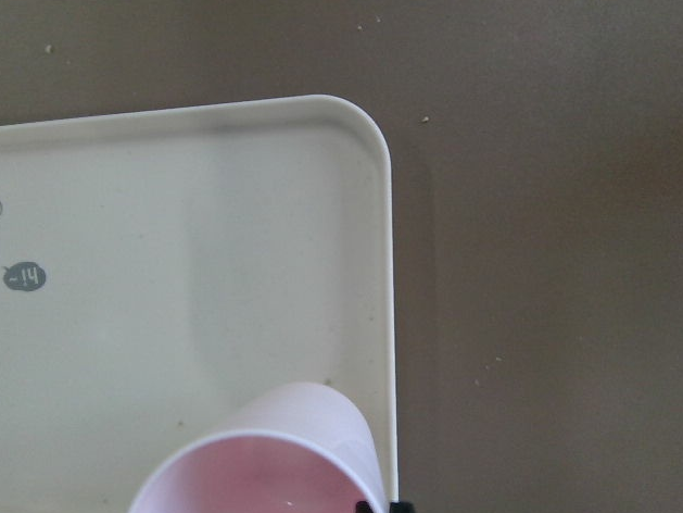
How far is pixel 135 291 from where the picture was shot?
0.848 feet

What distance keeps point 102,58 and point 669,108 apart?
0.27 meters

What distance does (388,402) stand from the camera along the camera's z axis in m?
0.23

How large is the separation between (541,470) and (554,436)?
16 mm

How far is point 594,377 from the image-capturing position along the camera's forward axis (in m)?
0.21

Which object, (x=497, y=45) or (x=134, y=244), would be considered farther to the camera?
(x=134, y=244)

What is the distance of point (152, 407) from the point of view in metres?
0.26

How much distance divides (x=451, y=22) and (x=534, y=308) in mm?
130

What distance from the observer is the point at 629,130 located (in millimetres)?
206

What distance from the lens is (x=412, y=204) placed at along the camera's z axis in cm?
22.7

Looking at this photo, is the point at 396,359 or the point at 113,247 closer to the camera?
the point at 396,359

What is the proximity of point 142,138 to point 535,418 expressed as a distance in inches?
9.02

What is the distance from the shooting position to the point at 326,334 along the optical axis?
235 mm

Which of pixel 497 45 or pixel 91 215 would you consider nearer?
pixel 497 45

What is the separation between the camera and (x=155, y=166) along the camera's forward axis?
255 millimetres

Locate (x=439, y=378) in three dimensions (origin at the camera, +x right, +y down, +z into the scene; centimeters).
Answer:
(4.4, 5.5, 22.4)

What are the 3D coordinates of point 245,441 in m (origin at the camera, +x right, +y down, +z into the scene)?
(-0.040, 0.078, 0.211)

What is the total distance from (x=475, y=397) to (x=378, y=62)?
157 millimetres

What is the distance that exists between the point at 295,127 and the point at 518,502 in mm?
195

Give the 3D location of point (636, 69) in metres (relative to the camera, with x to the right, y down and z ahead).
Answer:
(0.121, -0.077, 0.205)

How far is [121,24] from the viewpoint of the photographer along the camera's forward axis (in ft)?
0.86
